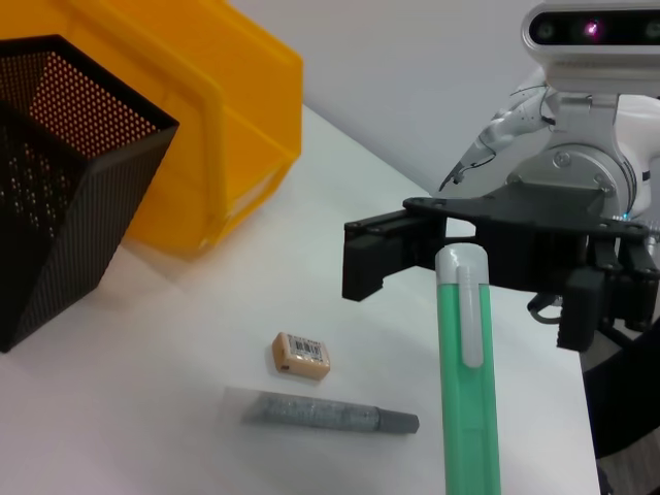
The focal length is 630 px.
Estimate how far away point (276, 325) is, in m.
0.402
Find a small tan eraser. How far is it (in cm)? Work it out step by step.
Position in the image: (301, 356)
Endpoints: (272, 350), (328, 362)
Apparent size = √((328 − 272)² + (362 − 350)²) = 57 px
Actual size ≈ 3.5 cm
Depth = focal length × actual size / apparent size = 630 × 3.5 / 57 = 38.7 cm
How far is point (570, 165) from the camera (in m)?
0.322
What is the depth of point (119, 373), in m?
0.307
